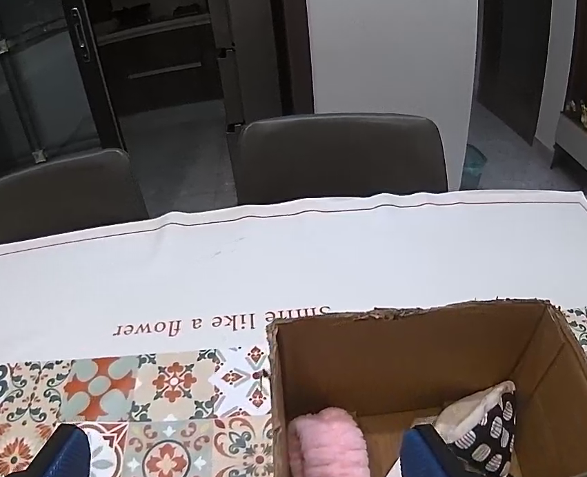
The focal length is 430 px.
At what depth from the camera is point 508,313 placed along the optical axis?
1.011ft

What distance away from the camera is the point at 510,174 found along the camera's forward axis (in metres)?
2.377

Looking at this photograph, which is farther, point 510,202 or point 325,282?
point 510,202

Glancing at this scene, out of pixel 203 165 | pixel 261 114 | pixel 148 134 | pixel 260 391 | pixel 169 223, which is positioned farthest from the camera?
pixel 148 134

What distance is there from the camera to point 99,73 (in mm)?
1373

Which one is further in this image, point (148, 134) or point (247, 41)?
point (148, 134)

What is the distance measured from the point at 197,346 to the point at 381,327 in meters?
0.255

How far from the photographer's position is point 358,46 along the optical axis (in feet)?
4.380

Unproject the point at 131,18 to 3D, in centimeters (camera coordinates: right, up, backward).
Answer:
(-128.9, 193.7, -309.9)

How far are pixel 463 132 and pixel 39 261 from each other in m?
1.497

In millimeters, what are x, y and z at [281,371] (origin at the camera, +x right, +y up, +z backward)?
(-9, -103, -321)

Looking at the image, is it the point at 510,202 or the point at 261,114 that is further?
the point at 261,114

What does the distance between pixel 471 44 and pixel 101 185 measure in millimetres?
1322

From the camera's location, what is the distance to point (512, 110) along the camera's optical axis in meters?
3.037

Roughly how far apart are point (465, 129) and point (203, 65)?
2345mm

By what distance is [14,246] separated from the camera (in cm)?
68.8

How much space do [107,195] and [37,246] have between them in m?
0.164

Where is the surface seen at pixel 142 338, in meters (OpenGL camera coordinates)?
(-0.187, -0.121, -0.492)

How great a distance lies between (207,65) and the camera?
319.6 centimetres

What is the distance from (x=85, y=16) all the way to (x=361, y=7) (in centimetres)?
94.5

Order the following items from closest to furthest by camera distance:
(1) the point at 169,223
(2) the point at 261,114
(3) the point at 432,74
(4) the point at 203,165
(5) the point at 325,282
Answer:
(5) the point at 325,282 → (1) the point at 169,223 → (3) the point at 432,74 → (2) the point at 261,114 → (4) the point at 203,165

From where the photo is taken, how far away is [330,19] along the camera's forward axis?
1272 mm

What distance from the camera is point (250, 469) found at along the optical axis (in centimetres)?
35.3
